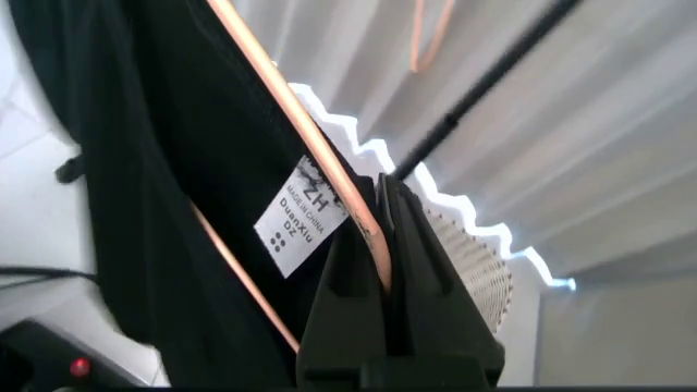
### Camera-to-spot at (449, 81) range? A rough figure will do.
1104 mm

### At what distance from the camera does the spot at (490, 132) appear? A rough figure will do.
1160 mm

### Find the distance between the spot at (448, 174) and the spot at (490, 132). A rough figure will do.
253 mm

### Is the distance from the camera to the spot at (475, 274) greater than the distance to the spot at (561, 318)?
nope

